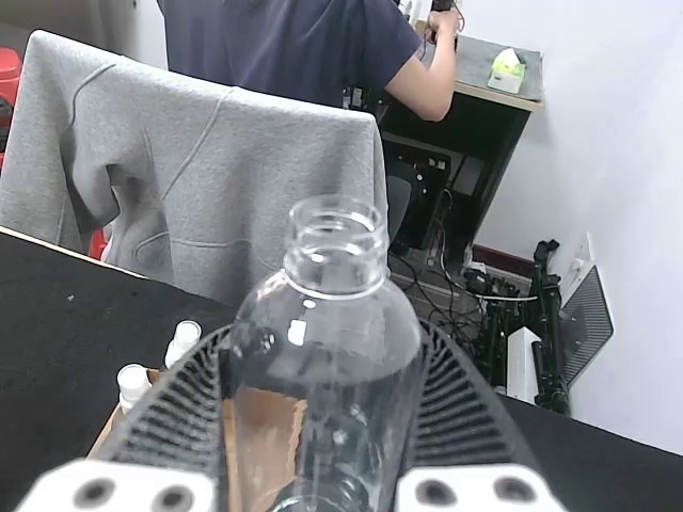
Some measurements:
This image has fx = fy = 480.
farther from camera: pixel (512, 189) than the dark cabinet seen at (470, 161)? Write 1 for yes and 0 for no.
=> 1
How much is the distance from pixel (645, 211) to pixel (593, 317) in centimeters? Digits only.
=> 24.6
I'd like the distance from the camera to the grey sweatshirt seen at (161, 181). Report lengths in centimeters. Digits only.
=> 74.8
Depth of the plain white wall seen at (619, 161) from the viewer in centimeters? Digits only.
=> 126.7
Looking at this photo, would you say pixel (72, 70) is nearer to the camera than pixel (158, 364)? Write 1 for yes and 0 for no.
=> 0
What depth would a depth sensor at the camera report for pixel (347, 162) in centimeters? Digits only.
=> 65.7
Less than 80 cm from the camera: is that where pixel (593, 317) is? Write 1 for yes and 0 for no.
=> 0
